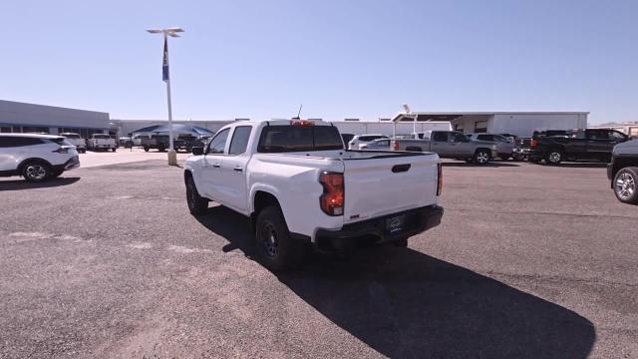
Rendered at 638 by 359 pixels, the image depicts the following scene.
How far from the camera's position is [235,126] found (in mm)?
5688

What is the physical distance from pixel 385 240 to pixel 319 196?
91 centimetres

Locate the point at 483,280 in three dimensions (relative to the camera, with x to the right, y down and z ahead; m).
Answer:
(1.90, 1.17, 3.97)

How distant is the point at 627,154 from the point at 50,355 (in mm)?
10936

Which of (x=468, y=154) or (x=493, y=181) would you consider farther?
(x=468, y=154)

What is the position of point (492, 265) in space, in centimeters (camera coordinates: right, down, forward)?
(223, 111, 442)

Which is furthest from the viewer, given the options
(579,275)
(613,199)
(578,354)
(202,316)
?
(613,199)

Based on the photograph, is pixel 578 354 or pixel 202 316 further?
pixel 202 316

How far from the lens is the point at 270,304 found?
3.46m

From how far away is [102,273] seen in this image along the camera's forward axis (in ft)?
14.0

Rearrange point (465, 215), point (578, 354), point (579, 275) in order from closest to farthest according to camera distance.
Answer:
point (578, 354)
point (579, 275)
point (465, 215)

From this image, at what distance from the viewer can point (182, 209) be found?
7.72m

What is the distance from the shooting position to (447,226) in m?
6.25

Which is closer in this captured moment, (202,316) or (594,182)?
(202,316)

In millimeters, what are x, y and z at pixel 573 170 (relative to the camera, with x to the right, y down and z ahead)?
(11815, -439, 15992)

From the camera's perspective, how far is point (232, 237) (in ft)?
18.6

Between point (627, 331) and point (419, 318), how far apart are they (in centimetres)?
171

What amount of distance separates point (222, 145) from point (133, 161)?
1970cm

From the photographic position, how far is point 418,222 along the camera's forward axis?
4.08 metres

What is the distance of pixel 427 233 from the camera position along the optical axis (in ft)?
19.0

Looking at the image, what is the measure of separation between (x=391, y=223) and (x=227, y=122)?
53.0 meters

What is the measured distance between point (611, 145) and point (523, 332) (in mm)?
20096

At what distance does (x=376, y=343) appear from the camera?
9.20 ft
